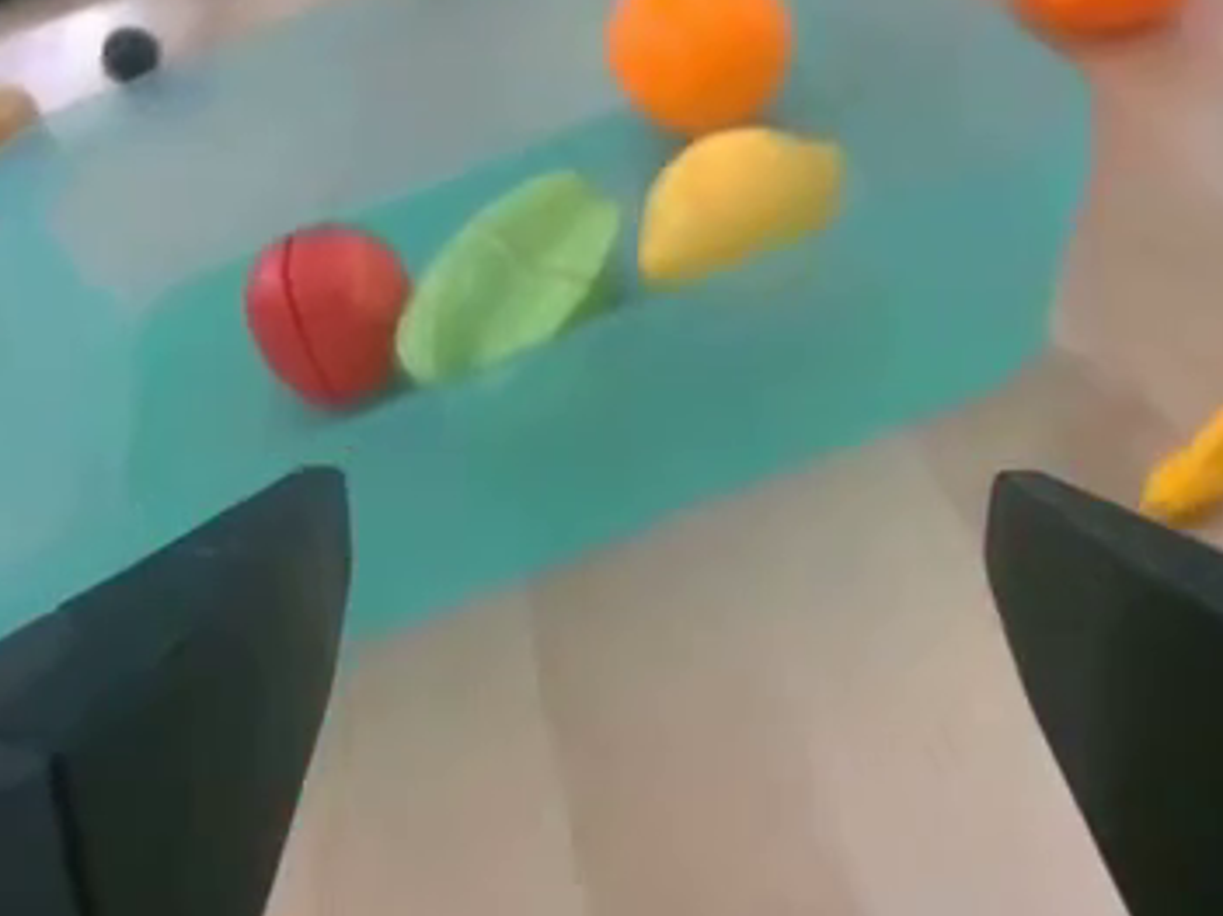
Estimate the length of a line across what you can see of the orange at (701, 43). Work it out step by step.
True size ≈ 5.3 cm
Edge pixels: (608, 43), (789, 43)
Apparent size = 789 - 608 = 181 px
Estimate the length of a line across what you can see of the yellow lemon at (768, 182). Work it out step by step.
True size ≈ 5.3 cm
Edge pixels: (643, 229), (839, 156)
Apparent size = √((839 - 643)² + (229 - 156)²) = 209 px
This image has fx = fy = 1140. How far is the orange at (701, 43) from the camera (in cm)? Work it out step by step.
Depth = focal length × true size / apparent size = 1140 × 5.3 / 181 = 33.4 cm
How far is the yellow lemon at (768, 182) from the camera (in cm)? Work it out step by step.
Depth = focal length × true size / apparent size = 1140 × 5.3 / 209 = 28.9 cm
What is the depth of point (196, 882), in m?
0.073
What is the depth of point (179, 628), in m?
0.071
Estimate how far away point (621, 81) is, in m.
0.341
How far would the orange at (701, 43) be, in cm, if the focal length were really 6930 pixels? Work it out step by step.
Depth = focal length × true size / apparent size = 6930 × 5.3 / 181 = 202.9 cm
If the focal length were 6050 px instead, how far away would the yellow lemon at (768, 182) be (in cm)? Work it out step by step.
Depth = focal length × true size / apparent size = 6050 × 5.3 / 209 = 153.4 cm
